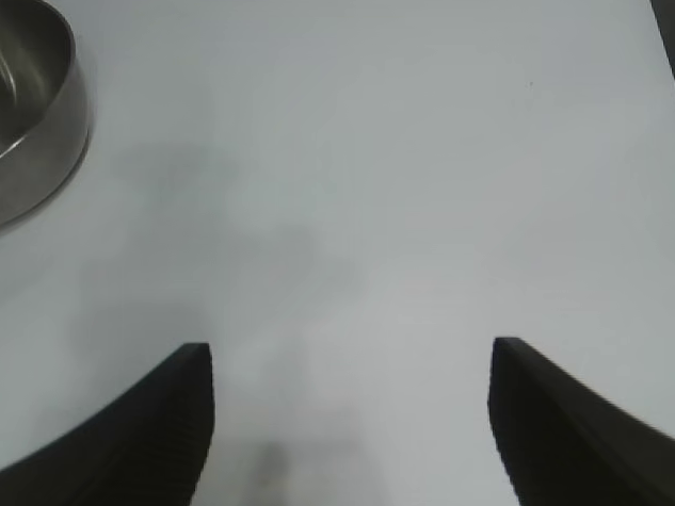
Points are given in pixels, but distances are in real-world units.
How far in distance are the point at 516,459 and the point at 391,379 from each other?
9.01 inches

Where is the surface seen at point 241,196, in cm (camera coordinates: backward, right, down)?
(-40.6, -7.1, -4.2)

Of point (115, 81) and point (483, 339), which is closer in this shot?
point (483, 339)

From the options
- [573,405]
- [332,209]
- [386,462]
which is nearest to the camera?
[573,405]

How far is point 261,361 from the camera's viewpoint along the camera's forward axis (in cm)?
33.9

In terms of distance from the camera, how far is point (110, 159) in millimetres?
424

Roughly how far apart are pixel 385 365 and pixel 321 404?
0.149 ft

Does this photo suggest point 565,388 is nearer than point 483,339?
Yes

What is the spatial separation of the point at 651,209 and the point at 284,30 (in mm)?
342

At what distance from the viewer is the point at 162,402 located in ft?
0.307

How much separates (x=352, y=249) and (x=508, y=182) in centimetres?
13.2

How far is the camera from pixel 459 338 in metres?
0.348

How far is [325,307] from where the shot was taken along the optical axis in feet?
1.177

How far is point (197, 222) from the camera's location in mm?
395

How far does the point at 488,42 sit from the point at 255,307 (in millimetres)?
324

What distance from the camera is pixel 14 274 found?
37.1 cm

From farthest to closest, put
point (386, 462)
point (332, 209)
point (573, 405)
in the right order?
1. point (332, 209)
2. point (386, 462)
3. point (573, 405)

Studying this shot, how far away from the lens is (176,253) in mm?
381

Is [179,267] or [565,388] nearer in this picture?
[565,388]

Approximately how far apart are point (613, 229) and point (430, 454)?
0.690 feet

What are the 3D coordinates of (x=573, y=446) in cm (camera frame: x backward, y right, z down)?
(-8.4, 3.6, 2.9)

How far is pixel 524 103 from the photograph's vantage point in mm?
451

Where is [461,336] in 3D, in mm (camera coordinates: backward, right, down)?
(-349, 79, 53)
